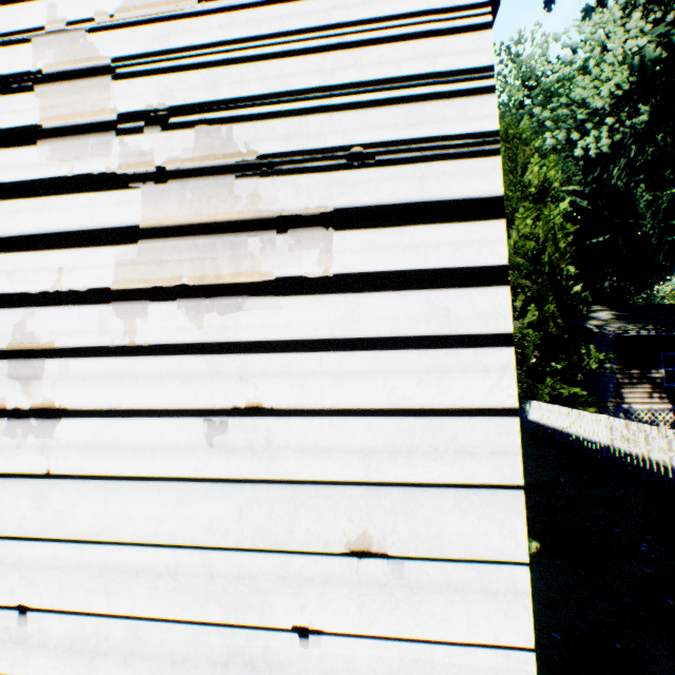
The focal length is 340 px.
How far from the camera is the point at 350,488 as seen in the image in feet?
3.70

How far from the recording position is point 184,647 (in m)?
1.15

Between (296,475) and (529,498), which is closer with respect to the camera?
(296,475)

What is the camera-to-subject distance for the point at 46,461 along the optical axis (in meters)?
1.28

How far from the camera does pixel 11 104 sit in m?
1.46

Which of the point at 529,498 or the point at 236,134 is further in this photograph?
the point at 529,498

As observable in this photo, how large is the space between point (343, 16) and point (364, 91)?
0.33 metres

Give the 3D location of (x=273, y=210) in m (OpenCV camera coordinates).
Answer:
(-0.24, -0.47, 1.26)

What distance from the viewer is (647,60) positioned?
10.4 m

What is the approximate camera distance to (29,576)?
1.25 metres

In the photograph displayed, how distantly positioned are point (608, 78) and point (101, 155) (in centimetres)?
1687

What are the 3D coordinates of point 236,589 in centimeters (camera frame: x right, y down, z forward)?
(-34, 85, 115)

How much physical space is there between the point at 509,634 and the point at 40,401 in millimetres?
1823

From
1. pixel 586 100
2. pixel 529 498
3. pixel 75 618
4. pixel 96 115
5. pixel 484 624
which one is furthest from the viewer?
pixel 586 100

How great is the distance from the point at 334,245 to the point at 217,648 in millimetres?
1435

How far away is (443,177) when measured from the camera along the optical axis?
1.19 meters

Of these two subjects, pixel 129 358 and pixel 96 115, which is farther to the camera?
pixel 96 115

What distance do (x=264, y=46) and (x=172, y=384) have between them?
1.36m

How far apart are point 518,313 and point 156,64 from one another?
18.4 meters

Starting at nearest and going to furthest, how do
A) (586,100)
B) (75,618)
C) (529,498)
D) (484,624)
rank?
(484,624) → (75,618) → (529,498) → (586,100)

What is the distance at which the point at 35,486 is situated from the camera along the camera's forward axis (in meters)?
1.28

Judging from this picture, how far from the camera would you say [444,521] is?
1.08 m

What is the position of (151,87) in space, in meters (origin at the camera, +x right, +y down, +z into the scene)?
(-0.76, -1.02, 1.38)
